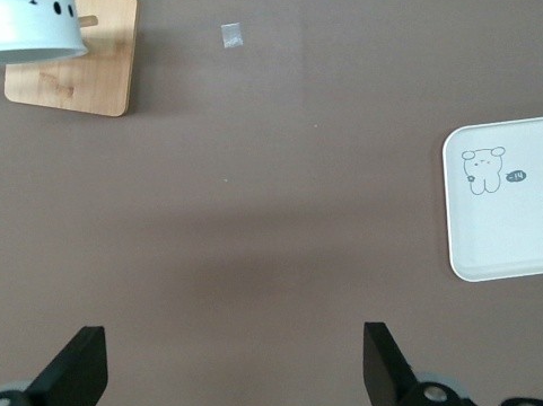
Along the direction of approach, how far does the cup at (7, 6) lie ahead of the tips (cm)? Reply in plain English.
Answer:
The forward distance from the fingertips along the gripper's axis to the cup at (7, 6) is 14.2 cm.
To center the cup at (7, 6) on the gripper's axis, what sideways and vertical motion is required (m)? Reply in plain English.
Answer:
To center the cup at (7, 6) on the tool axis, the gripper moves 0.164 m left and 0.161 m up.
